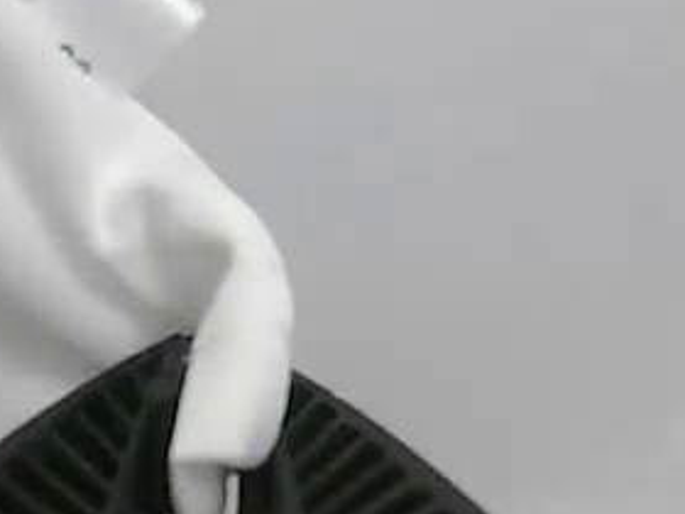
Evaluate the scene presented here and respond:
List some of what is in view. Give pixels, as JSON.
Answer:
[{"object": "small white label", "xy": [118, 3]}]

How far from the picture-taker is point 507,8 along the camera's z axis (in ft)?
1.69

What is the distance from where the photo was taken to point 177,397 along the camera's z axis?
0.12 metres

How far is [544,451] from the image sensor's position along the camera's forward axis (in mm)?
468

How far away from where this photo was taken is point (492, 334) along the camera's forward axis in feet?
1.61

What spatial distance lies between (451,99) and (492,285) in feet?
0.30

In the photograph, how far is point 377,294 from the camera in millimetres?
516

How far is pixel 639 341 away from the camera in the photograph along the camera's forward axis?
1.518ft

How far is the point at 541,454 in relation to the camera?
1.537ft

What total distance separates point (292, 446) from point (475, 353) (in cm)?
38.3

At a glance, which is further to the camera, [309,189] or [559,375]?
[309,189]

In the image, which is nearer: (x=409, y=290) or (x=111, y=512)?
(x=111, y=512)

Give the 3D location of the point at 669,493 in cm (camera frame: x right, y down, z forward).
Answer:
(12.5, 9.0, 43.8)

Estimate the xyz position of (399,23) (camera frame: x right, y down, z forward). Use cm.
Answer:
(2.8, -11.4, 53.3)

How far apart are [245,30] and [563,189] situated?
0.18 m

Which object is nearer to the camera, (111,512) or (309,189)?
(111,512)

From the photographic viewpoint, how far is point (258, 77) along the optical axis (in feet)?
1.80
